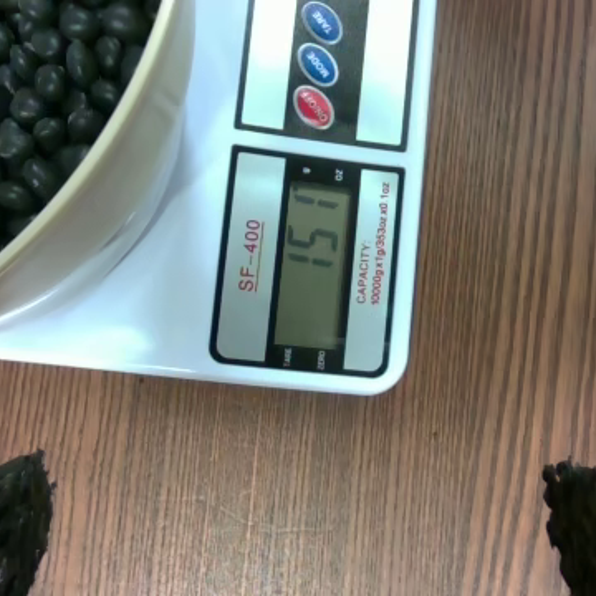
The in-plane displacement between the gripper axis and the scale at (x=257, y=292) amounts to 1.7 centimeters to the left and 0.1 centimeters up.
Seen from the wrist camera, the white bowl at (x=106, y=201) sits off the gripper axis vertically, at 4.4 centimeters up.
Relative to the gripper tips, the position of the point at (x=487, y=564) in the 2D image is lower.
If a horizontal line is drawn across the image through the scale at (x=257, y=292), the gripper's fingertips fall below it.
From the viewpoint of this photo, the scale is 16.7 centimeters away.
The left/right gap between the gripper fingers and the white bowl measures 3.8 centimeters to the left.
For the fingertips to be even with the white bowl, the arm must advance 2.8 centimeters.
